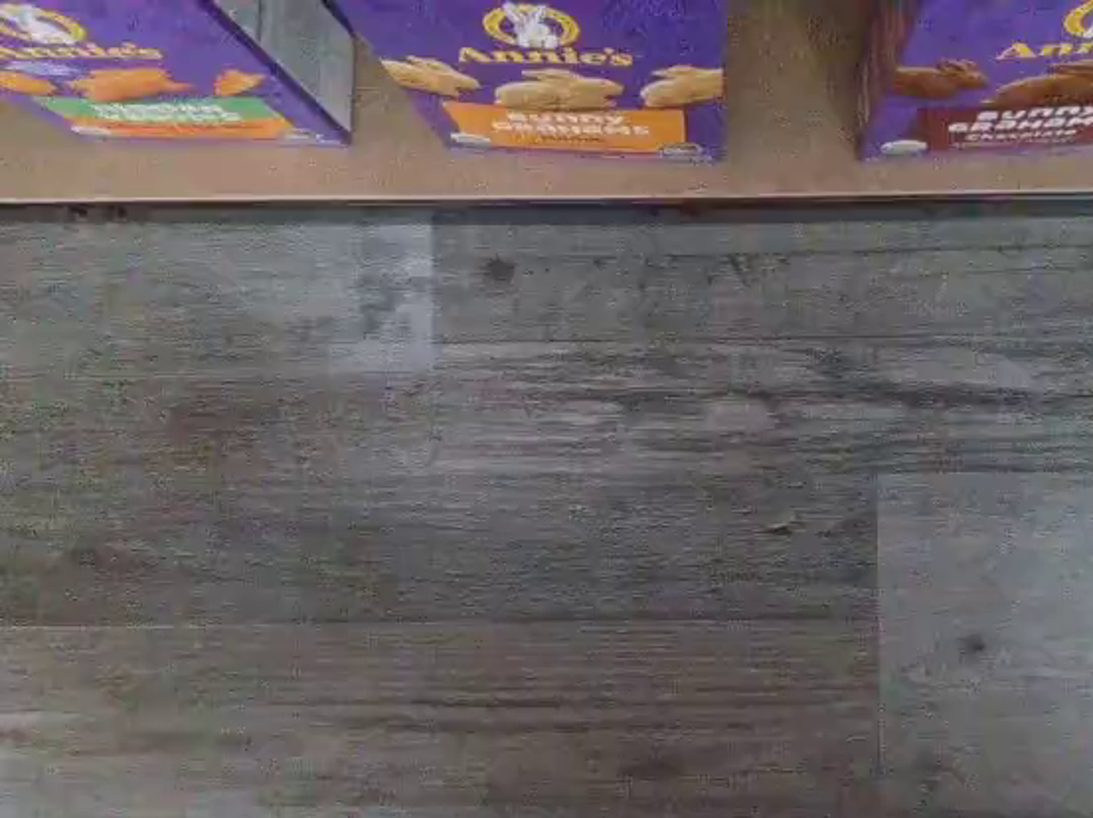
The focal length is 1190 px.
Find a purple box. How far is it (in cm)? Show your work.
Position in the image: (599, 78)
Edges: (396, 81), (722, 81)
Size in pixels = 722 - 396 = 326 px
Real size ≈ 13.4 cm
Distance = focal length * real size / size in pixels = 1190 * 13.4 / 326 = 48.9 cm
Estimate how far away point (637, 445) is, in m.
0.67
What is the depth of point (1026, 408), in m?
0.65
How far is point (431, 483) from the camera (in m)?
0.67
